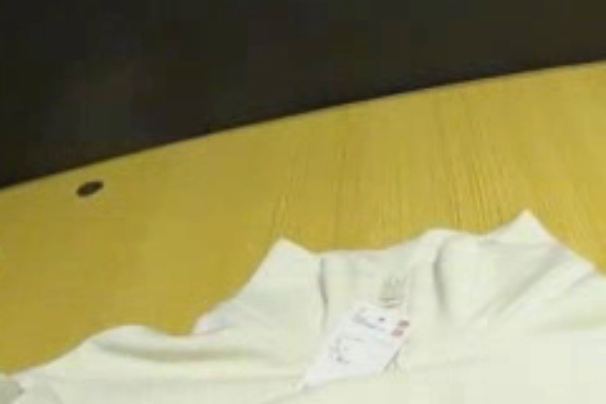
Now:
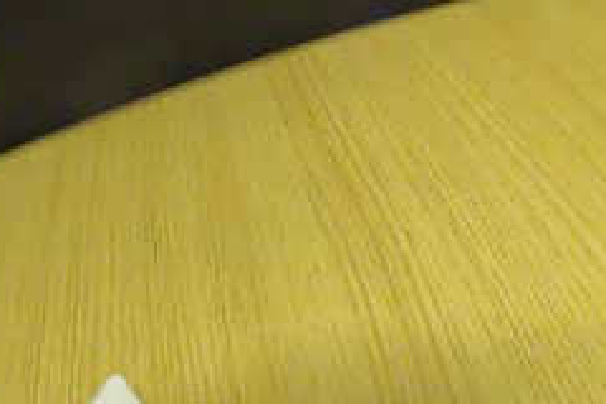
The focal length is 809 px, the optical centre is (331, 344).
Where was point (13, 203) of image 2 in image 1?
[412, 127]
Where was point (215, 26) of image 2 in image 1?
[562, 37]
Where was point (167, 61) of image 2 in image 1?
[525, 55]
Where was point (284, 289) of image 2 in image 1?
out of view
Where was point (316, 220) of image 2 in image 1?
out of view
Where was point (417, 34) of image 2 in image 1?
out of view
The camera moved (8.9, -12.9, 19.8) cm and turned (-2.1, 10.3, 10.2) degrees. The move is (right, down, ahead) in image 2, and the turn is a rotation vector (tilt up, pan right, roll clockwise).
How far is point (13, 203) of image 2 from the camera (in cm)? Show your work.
Match in image 1: (412, 127)
Lens distortion: too large to triangulate
Depth by eye ≈ 40.9 cm
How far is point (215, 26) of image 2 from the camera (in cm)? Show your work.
Match in image 1: (562, 37)
Lens distortion: too large to triangulate
Depth by eye ≈ 41.4 cm
